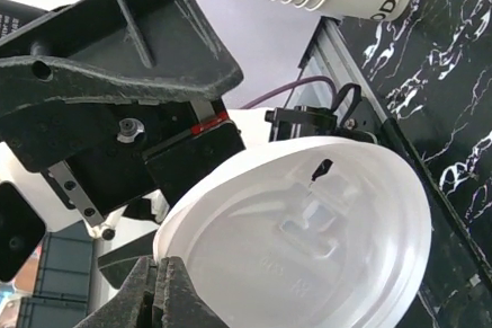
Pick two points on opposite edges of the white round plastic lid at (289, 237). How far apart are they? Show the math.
Physical size: about 8.6 cm
Edge pixels: (155, 237), (429, 237)
Size in pixels = 429 - 155 = 274 px
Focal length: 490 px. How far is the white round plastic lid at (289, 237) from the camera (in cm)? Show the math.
Depth = focal length * physical size / size in pixels = 490 * 8.6 / 274 = 15.4 cm
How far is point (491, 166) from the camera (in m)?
0.440
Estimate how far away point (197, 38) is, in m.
0.170
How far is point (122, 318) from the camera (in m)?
0.091
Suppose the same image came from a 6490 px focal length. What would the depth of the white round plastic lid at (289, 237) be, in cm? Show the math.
Depth = focal length * physical size / size in pixels = 6490 * 8.6 / 274 = 203.7 cm
